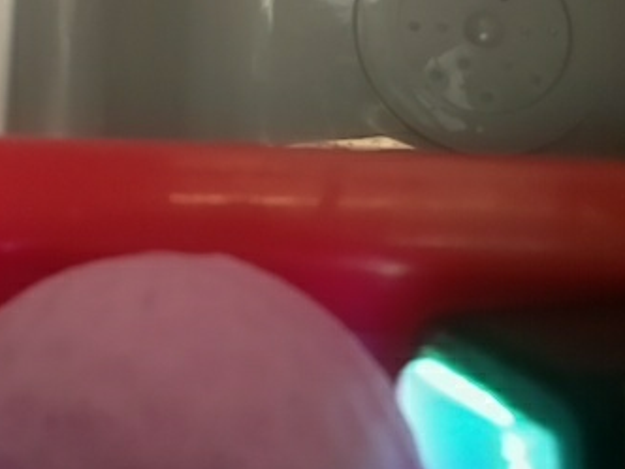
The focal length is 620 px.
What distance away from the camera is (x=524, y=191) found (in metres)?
0.060

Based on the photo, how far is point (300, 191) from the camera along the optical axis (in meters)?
0.057

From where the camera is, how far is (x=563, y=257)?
0.060m

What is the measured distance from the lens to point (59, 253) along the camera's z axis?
0.053 m

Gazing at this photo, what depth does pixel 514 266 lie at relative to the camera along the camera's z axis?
60 mm

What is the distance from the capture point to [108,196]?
0.054 meters

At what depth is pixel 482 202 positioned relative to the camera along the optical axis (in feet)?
0.195

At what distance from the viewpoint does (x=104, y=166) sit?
0.054 metres
